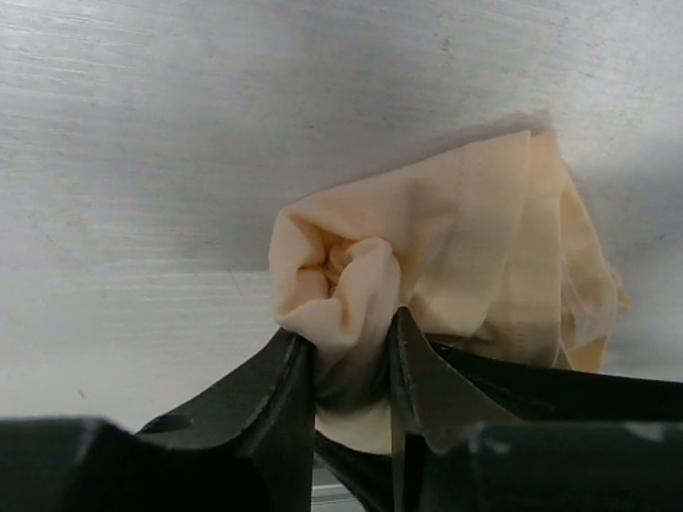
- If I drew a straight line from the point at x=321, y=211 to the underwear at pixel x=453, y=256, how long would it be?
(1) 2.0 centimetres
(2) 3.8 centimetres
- 2
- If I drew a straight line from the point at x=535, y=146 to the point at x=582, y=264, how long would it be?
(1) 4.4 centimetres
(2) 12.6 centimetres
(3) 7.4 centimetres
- 1
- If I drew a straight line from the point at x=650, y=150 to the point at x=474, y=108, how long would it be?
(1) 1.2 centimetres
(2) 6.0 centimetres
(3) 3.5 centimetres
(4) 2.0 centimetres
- 2
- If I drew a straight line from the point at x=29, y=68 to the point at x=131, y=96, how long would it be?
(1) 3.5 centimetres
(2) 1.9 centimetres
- 2
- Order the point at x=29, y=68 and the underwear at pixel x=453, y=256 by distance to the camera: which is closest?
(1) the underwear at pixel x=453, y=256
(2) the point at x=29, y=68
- 2
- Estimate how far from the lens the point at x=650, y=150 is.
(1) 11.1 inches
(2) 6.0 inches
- 2
